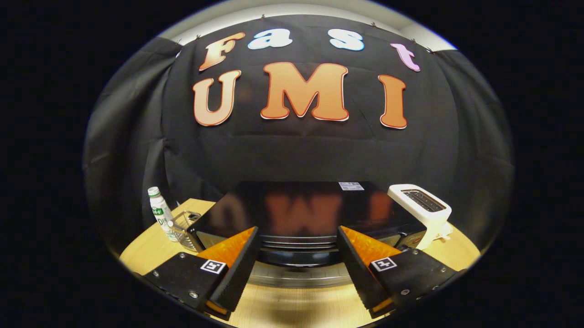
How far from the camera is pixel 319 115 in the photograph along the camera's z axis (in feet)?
1.74

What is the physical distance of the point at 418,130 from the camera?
508mm

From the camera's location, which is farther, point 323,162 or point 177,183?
point 177,183

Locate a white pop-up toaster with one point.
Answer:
(422, 207)

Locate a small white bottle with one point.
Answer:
(160,210)

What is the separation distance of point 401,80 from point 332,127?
483 mm

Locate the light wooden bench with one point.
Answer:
(292, 308)

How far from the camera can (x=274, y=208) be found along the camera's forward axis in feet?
0.67

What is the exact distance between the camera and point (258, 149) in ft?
1.94

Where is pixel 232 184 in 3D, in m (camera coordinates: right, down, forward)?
(-0.301, 0.077, 0.656)

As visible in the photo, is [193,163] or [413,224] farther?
[193,163]

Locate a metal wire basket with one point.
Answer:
(185,230)

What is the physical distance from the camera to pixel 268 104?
0.53 m

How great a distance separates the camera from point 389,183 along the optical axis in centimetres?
59.1

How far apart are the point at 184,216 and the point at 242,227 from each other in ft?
1.33

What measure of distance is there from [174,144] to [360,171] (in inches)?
38.42

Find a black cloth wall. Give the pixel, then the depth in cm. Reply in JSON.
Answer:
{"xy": [300, 150], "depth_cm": 57.8}

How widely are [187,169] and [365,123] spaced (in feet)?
3.02

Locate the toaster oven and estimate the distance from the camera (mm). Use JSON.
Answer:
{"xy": [299, 214], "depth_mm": 191}

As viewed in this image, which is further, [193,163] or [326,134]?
[193,163]

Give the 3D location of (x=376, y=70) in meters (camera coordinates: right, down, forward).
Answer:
(0.358, -0.510, 0.446)

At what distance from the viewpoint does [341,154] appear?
572 mm

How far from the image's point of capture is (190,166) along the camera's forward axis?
2.199ft
